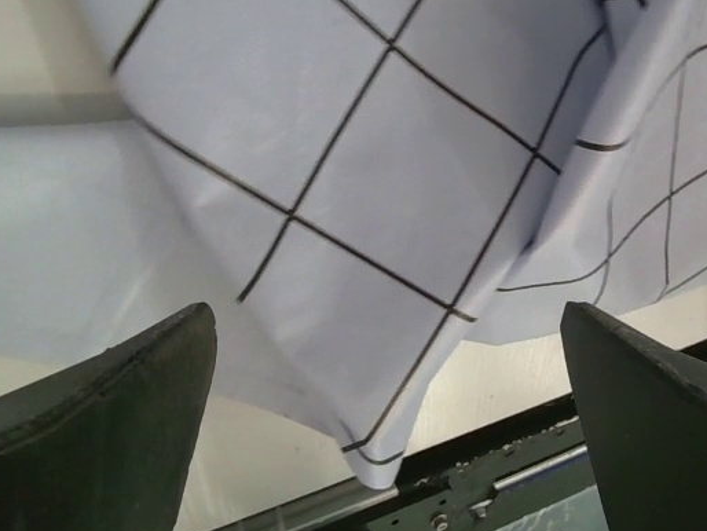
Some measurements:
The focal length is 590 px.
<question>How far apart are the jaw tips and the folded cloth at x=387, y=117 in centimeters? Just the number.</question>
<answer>13.0</answer>
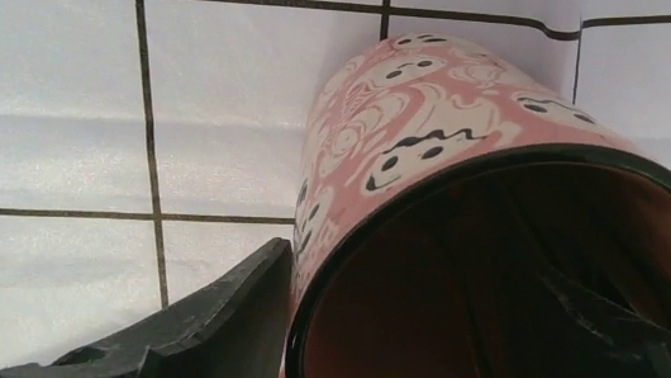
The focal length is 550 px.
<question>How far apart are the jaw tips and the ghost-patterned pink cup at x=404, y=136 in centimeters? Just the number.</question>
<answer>4.2</answer>
